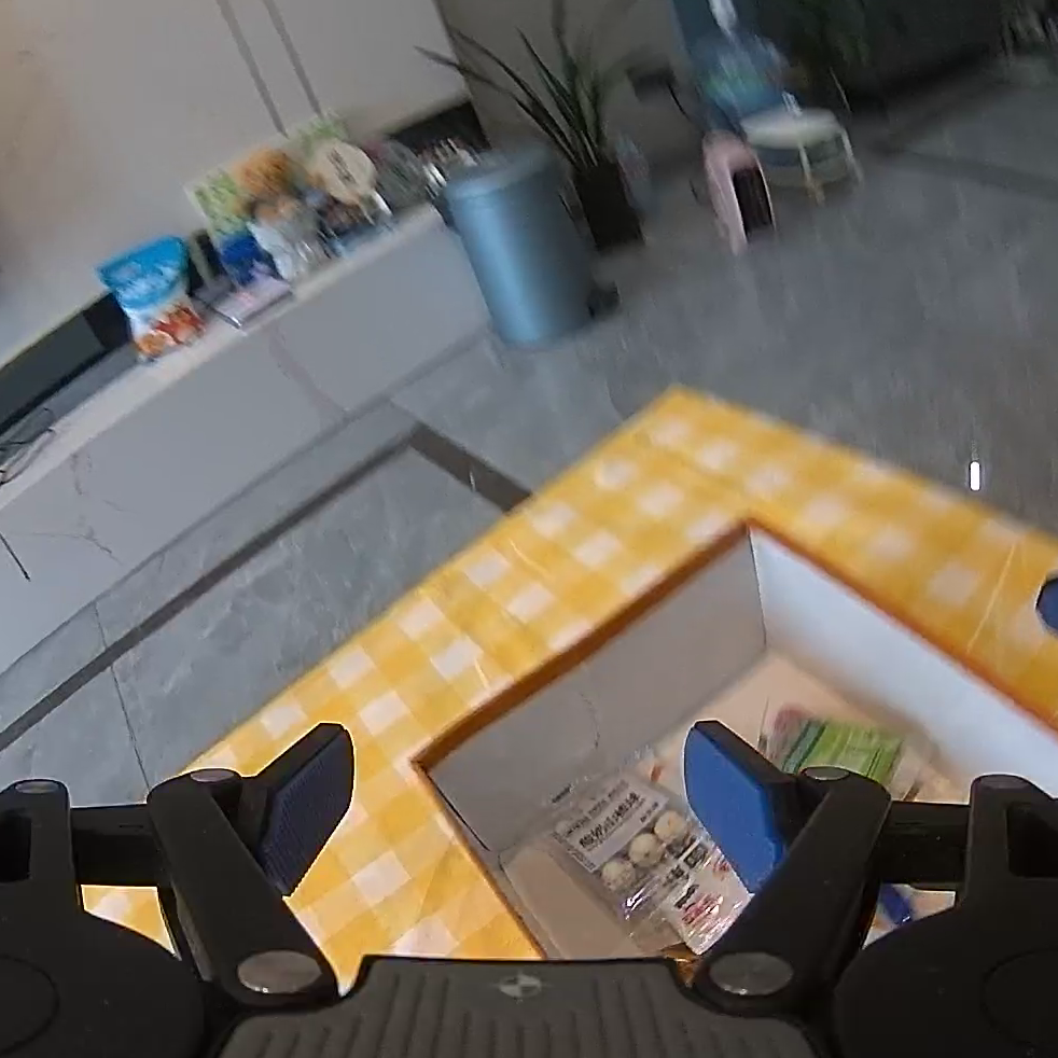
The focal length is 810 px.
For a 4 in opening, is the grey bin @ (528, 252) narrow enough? nope
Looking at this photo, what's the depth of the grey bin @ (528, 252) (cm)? about 154.2 cm
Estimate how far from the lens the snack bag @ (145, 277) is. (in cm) about 151.8 cm
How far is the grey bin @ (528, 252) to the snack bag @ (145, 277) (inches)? about 32.1 in
